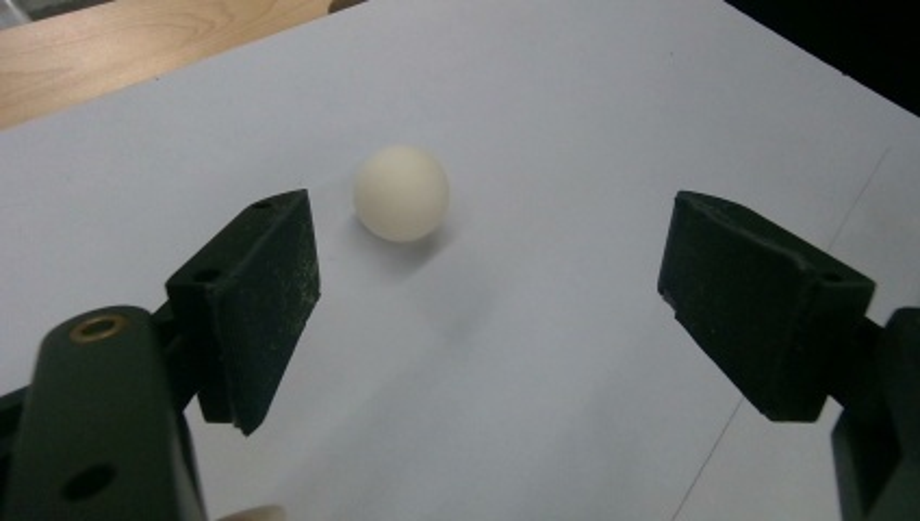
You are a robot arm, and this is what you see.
**Question:** For my lab report, what is the width of the ball in m? Just the number.
**Answer:** 0.037

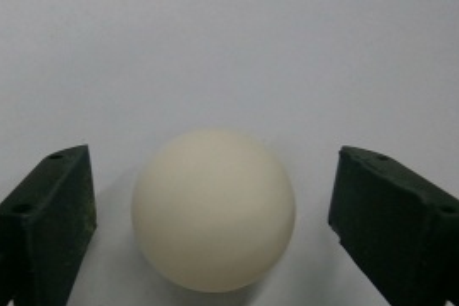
**Question:** For my lab report, what is the width of the white ball in m? Just the number.
**Answer:** 0.038

